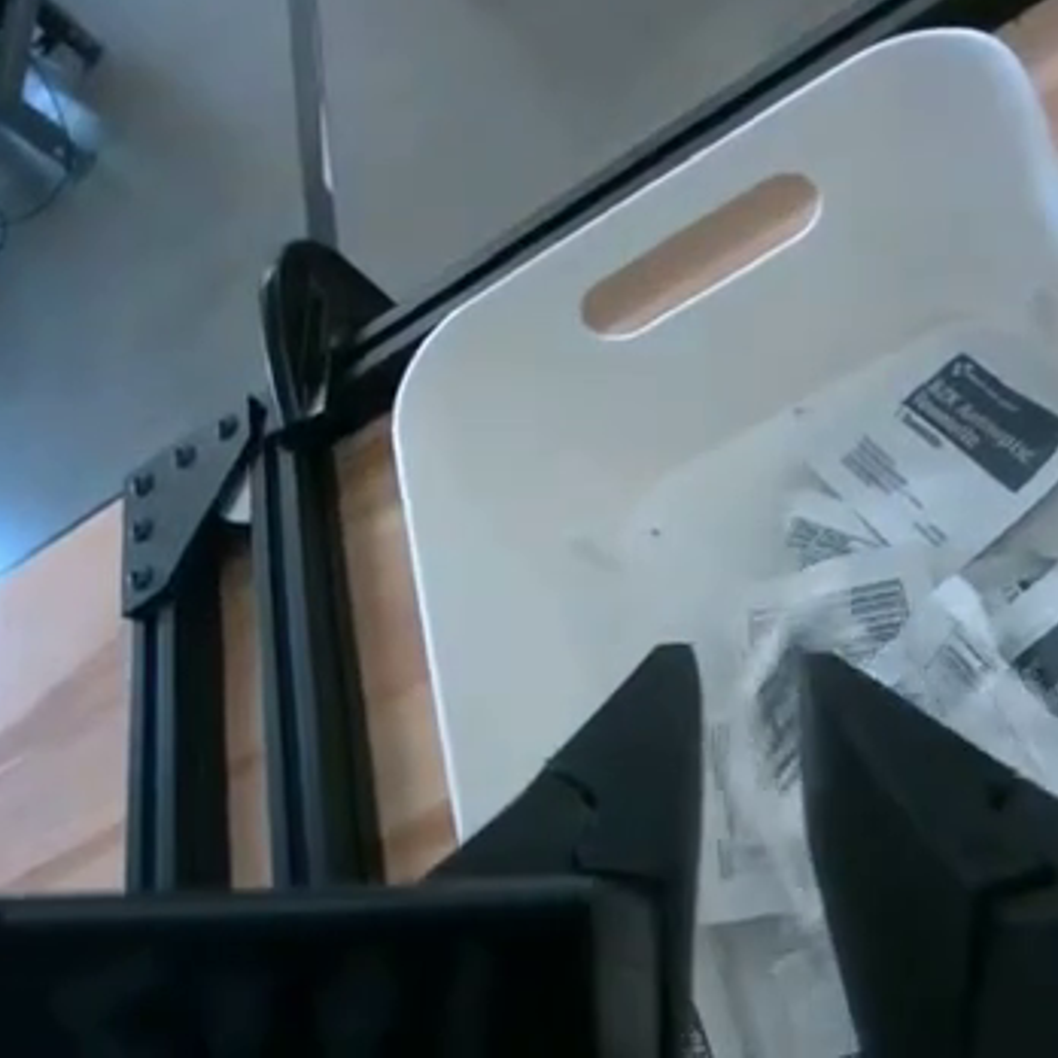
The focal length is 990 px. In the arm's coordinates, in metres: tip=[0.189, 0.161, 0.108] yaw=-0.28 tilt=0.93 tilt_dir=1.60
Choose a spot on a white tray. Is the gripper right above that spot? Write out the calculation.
White tray: at (719, 238)
Spot straight below the gripper: (927, 865)
Gap right in the image ~ -0.019 m
Gap up in the image ~ 0.123 m
Image right, in the arm's axes = (cos(yaw), sin(yaw)) = (cos(-0.28), sin(-0.28)) = (0.961, -0.276)
Image up, in the arm's axes = (-sin(yaw), cos(yaw)) = (0.276, 0.961)
Move = gap right * image right + gap up * image up = -0.019 * (0.961, -0.276) + 0.123 * (0.276, 0.961) = (0.016, 0.123) m
New position = tip + move = (0.189, 0.161) + (0.016, 0.123) = (0.205, 0.284) m
Length of the move = sqrt(0.016**2 + 0.123**2) = 0.124 m
Lined up (within 0.02 m)? 0.124 >= 0.02, so no
